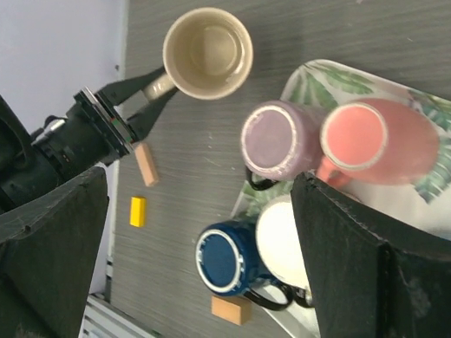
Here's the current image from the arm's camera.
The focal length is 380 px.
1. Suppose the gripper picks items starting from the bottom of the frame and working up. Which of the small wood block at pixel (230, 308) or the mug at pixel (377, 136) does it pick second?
the mug
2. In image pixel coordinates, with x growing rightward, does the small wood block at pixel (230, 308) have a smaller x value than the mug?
yes
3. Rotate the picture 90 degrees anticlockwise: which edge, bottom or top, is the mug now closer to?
top
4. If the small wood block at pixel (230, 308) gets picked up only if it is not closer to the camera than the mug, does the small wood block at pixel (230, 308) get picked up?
yes
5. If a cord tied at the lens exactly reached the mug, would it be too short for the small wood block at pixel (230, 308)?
yes
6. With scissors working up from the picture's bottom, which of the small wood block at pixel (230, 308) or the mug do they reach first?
the small wood block
